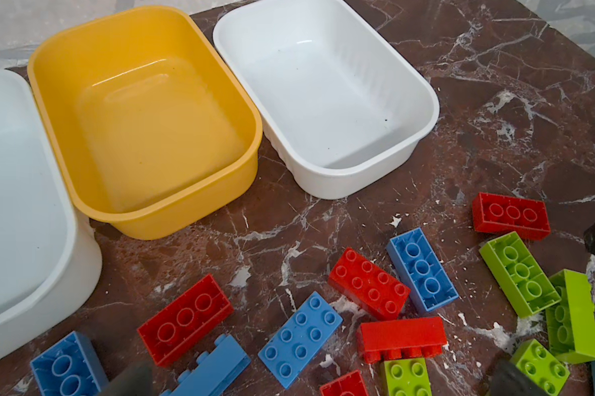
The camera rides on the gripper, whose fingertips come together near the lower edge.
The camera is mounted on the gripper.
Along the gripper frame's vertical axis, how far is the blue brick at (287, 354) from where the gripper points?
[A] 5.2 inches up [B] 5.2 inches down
[B] 5.2 inches down
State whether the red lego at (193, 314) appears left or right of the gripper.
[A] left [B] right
[A] left
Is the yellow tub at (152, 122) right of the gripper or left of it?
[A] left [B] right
[A] left
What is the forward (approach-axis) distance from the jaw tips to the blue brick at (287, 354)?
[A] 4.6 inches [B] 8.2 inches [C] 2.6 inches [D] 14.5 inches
[A] 4.6 inches
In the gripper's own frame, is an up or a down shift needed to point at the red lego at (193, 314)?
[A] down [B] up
[A] down
